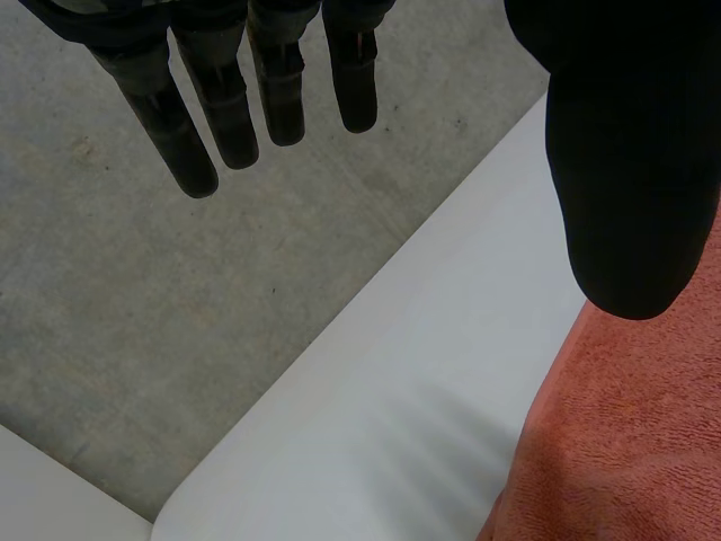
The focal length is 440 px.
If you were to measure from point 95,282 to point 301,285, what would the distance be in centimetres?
28.1

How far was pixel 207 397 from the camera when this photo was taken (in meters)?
0.650

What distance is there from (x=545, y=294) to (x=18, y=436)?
0.662 meters

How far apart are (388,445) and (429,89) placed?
1.921ft

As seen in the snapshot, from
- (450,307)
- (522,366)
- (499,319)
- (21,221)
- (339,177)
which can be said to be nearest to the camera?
(522,366)

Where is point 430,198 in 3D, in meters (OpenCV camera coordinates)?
(0.117, -0.128, 0.750)

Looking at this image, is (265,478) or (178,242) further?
(178,242)

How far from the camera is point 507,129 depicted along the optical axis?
2.596ft

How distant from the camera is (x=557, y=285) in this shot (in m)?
0.373

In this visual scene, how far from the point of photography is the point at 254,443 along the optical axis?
1.854 feet

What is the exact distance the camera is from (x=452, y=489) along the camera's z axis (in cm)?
29.3

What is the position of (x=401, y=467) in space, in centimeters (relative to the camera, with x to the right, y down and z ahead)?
(3.1, 15.0, 34.3)

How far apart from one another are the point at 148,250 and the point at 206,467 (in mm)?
314

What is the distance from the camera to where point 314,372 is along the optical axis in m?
0.597

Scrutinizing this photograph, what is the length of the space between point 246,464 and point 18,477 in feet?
0.838

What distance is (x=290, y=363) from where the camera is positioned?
68.7 centimetres

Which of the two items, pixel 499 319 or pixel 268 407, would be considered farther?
pixel 268 407

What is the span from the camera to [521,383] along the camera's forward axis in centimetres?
32.2

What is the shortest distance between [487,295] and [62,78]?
22.94 inches

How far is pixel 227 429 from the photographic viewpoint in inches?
26.06

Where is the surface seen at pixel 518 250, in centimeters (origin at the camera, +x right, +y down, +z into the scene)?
(16.2, -2.4, 45.5)

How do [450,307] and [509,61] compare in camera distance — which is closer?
[450,307]

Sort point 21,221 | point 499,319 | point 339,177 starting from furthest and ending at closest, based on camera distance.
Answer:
point 339,177
point 21,221
point 499,319
